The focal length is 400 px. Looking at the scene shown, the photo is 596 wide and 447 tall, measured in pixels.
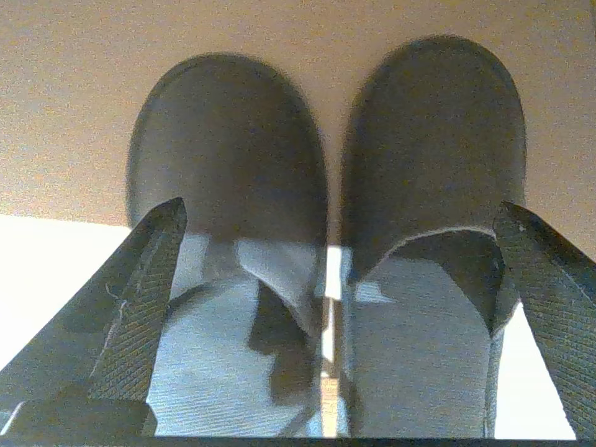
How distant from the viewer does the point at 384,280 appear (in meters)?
0.211

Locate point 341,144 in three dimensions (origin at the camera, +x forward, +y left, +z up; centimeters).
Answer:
(25.2, -2.7, 5.0)

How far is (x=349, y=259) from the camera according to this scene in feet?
0.761

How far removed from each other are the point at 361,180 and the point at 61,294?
0.173 meters

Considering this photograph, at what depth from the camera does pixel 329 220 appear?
24.5 centimetres

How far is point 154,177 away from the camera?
219mm

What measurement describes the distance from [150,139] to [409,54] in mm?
160

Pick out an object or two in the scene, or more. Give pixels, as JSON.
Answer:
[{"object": "shoe shelf", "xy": [7, 261]}]

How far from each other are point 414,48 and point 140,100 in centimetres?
16.9

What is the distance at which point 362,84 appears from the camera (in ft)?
0.841

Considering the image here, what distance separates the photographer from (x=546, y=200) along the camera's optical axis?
0.247m

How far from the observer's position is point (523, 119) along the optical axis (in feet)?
0.814

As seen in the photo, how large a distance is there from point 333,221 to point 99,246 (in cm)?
13.3

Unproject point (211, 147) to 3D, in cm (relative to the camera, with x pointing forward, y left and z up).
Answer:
(21.2, 4.5, 4.0)

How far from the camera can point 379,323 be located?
19.9 cm
